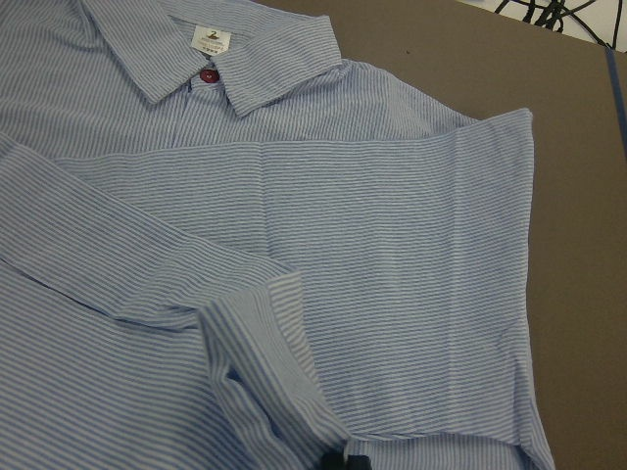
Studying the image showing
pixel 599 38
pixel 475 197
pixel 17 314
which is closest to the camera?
pixel 17 314

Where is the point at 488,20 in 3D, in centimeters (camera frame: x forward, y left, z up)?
(42.3, -16.2, 20.3)

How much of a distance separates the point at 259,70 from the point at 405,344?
214 mm

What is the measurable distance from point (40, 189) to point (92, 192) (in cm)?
2.8

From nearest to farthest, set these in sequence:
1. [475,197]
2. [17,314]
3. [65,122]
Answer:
[17,314] < [65,122] < [475,197]

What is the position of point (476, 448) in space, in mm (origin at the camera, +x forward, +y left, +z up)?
(266, -95, -124)

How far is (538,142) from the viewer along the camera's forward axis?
380 mm

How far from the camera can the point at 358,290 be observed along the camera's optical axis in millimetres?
288

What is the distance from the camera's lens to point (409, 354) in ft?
0.92

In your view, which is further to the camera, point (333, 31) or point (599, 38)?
point (599, 38)

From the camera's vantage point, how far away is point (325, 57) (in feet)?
1.13

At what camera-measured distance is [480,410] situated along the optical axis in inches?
10.58

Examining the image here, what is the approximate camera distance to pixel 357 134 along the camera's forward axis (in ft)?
1.12

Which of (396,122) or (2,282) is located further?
(396,122)

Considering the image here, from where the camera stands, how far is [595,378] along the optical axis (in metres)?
0.31

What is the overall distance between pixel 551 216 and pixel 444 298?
4.87 inches

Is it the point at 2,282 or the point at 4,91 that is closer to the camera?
the point at 2,282

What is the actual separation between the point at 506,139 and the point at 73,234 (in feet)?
0.95

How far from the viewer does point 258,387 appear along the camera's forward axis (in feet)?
0.57

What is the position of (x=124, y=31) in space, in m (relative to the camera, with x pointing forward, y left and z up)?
(0.315, 0.131, 0.143)

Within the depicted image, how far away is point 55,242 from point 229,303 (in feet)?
0.45

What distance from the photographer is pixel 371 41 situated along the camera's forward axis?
376mm

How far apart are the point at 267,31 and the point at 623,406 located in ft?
1.20
